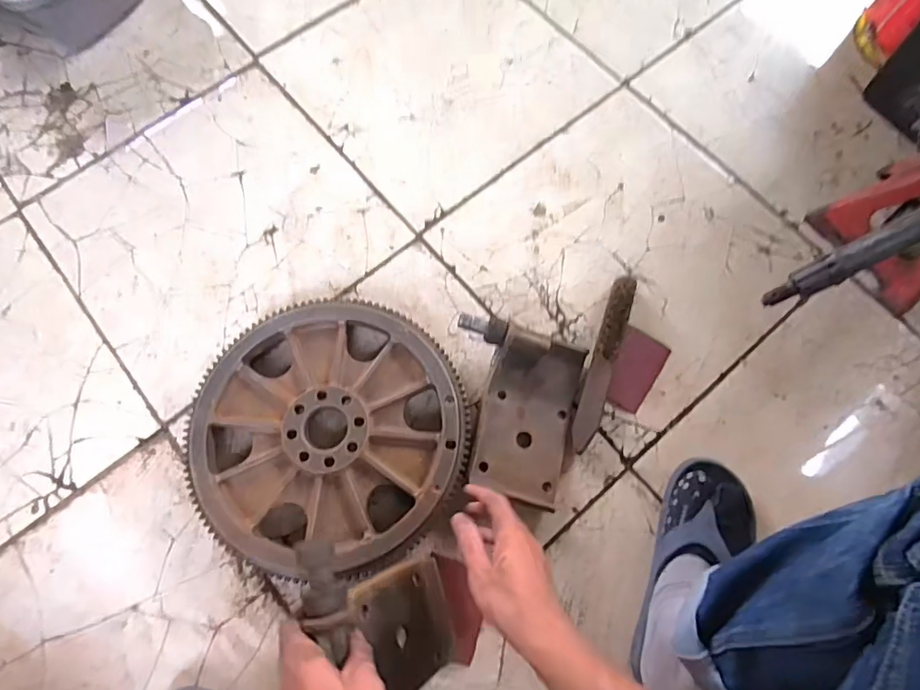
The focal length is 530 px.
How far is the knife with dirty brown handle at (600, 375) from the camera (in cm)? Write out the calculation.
Opposite edges: (627, 275), (575, 453)
True size ≈ 23.1 cm
Size in pixels = sqrt((627 - 575)^2 + (453 - 275)^2) = 185 px
Distance from the camera = focal length * true size / size in pixels = 530 * 23.1 / 185 = 66.2 cm
